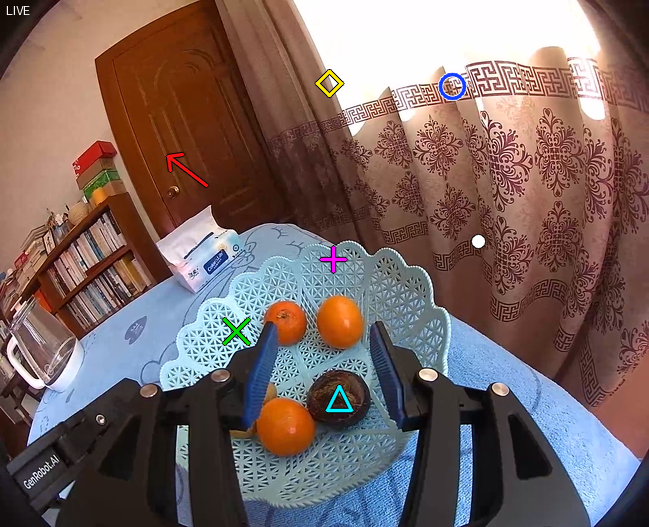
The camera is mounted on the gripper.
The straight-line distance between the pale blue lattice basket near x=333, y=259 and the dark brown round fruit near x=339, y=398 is thirteen centimetres.
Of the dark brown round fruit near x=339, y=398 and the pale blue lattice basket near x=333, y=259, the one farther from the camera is the pale blue lattice basket.
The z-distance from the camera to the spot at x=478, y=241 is fifty-five centimetres.
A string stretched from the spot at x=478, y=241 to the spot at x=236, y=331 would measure fifty-nine centimetres.
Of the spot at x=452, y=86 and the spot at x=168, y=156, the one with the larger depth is the spot at x=168, y=156.
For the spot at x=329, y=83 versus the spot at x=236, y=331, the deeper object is the spot at x=329, y=83.
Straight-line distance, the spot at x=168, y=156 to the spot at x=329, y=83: ninety-eight centimetres.
